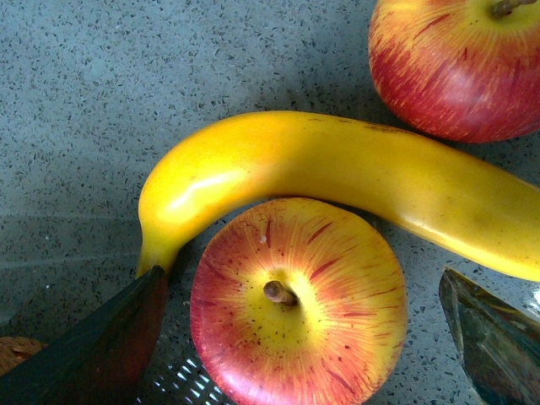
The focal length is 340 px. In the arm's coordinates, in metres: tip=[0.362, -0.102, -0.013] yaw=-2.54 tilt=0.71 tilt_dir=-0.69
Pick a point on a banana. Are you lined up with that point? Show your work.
Banana: pixel (437, 191)
Going straight down, the gripper lands at: (298, 278)
Offset right in the image ≈ 0.046 m
Offset up in the image ≈ 0.029 m
Image right, in the arm's axes = (cos(yaw), sin(yaw)) = (cos(-2.54), sin(-2.54)) = (-0.824, -0.566)
Image up, in the arm's axes = (-sin(yaw), cos(yaw)) = (0.566, -0.824)
Move = offset right × image right + offset up × image up = 0.046 × (-0.824, -0.566) + 0.029 × (0.566, -0.824) = (-0.021, -0.050) m
New position = tip + move = (0.362, -0.102) + (-0.021, -0.050) = (0.341, -0.152) m
Distance to move = √((-0.021)² + (-0.050)²) = 0.054 m
Lined up (within 0.02 m)? 0.054 ≥ 0.02, so no
